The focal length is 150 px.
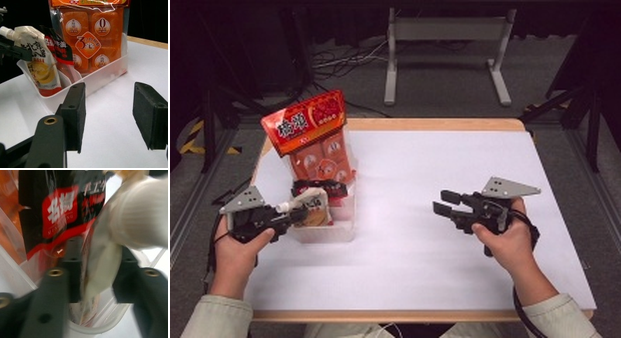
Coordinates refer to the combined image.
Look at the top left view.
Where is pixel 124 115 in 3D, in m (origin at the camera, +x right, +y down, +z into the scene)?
(0.073, 0.057, 0.265)

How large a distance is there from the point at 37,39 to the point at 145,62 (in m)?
0.271

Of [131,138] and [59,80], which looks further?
[59,80]

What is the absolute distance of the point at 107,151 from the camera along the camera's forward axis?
219 millimetres

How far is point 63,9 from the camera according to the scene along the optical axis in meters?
0.347

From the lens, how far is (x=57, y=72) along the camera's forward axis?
33.3 cm

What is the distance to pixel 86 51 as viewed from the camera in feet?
1.193

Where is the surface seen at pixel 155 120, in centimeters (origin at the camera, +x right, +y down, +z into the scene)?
(3.4, 1.7, 7.0)

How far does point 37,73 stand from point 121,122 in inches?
8.23

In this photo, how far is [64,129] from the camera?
6.9 cm

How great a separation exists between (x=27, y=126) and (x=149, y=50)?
1.269 feet

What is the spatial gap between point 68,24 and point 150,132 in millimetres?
329

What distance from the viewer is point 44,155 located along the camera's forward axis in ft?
0.175

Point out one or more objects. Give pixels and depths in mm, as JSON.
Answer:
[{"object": "bin", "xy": [103, 79], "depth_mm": 337}]

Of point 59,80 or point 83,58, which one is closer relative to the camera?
point 59,80

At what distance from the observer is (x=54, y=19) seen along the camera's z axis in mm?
361

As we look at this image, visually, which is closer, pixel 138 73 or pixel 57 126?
pixel 57 126

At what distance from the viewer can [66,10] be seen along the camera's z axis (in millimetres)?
347
